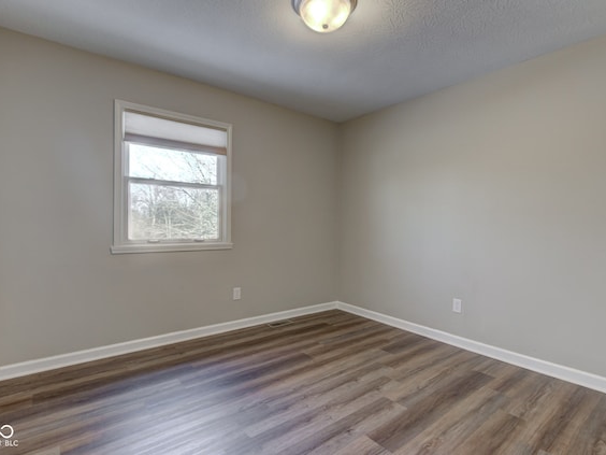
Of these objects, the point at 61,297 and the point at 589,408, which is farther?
the point at 61,297

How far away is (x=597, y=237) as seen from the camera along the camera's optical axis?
7.35ft

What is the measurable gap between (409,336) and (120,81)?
3610mm

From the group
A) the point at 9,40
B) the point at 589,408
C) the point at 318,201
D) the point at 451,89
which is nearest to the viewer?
the point at 589,408

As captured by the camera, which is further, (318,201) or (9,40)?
(318,201)

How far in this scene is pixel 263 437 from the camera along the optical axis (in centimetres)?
174

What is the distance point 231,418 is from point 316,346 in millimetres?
1226

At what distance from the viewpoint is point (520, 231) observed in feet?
8.64

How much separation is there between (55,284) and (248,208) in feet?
5.88

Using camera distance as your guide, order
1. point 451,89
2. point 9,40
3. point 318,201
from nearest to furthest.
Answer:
point 9,40
point 451,89
point 318,201

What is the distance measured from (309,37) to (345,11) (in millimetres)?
500

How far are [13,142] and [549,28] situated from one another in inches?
153

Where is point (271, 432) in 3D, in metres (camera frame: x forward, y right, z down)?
(1.78, -0.17, 1.14)

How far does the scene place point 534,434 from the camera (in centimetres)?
176

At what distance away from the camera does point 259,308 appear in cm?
367

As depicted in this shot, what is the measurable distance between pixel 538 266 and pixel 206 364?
2807 mm

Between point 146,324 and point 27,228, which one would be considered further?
point 146,324

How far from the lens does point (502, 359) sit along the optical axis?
2717 mm

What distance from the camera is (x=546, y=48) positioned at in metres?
2.40

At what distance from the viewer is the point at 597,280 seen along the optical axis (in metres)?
2.24

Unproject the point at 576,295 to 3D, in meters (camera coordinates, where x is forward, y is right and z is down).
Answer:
(2.34, 2.05, 0.51)

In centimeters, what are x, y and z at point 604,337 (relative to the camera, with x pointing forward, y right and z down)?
(222, 215, 78)

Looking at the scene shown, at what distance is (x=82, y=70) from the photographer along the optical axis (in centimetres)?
262
